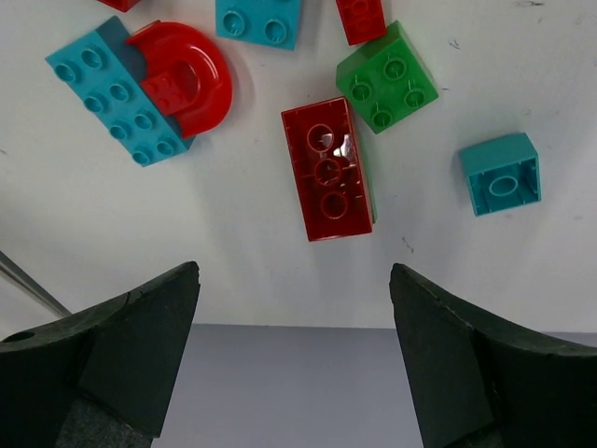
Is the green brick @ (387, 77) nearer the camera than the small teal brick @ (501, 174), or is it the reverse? the green brick
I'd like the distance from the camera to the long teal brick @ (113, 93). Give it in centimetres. ~16.4 cm
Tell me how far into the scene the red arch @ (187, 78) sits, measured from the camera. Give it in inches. ~6.5 in
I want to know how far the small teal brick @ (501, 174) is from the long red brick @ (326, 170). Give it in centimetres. ~8.5 cm
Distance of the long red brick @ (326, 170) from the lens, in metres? ~0.176 m
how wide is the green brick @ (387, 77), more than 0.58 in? yes
